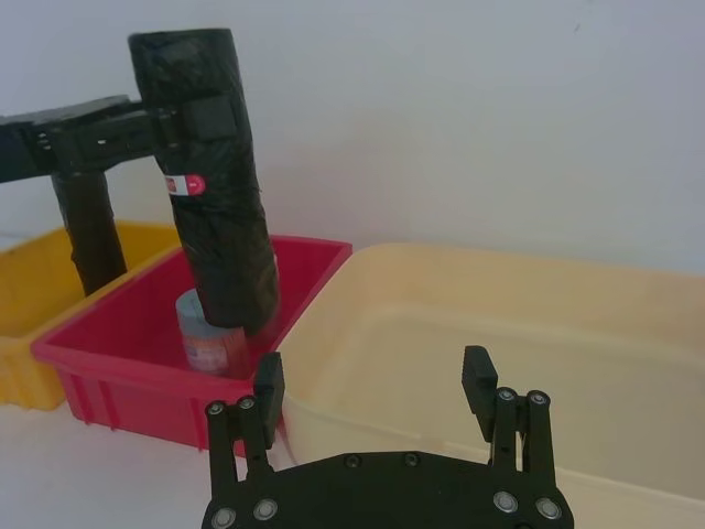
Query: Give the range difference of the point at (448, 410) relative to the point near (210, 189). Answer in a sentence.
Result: The point at (448, 410) is farther by 11.1 cm.
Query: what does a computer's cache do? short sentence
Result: It keeps frequently used data close at hand so it can be accessed faster.
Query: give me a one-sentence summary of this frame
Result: A black robotic gripper holds a dark plastic-wrapped roll over a red bin, with a yellow bin to the left, a big cream tub to the right, and another open gripper in the foreground.
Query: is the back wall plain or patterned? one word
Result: Plain
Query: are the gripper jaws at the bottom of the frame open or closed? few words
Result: open, nothing between them
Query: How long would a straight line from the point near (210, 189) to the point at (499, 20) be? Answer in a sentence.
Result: I'd say 30.7 cm.
